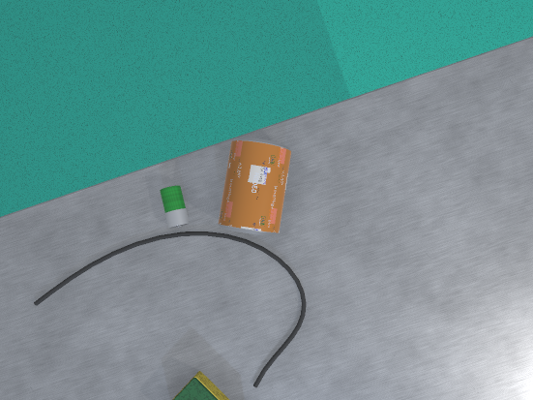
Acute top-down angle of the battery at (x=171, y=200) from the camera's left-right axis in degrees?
Approximately 76 deg.
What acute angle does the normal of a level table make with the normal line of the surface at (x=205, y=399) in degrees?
Approximately 0 deg.
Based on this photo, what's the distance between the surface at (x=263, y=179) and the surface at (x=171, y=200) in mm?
Approximately 130 mm.
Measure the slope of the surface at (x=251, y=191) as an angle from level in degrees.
Approximately 2 deg.
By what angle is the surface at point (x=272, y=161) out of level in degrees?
Approximately 32 deg.
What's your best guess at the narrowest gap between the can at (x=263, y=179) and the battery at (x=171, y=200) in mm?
Approximately 46 mm.
